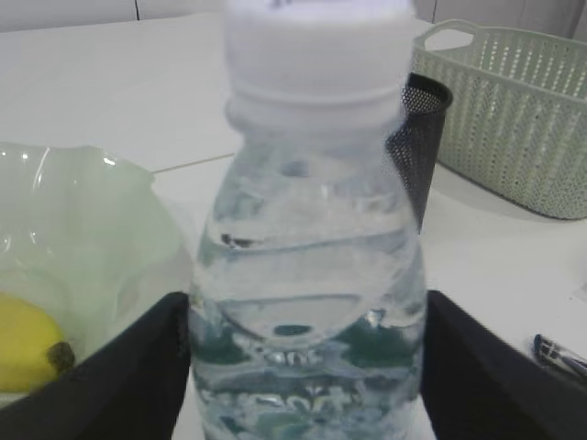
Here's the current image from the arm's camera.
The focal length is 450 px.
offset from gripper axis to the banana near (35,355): 11.7 cm left, 6.1 cm down
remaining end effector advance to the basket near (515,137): 25.0 cm
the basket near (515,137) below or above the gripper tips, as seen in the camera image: above
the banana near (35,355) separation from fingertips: 14.6 cm
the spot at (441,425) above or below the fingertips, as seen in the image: below
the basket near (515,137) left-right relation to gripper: right
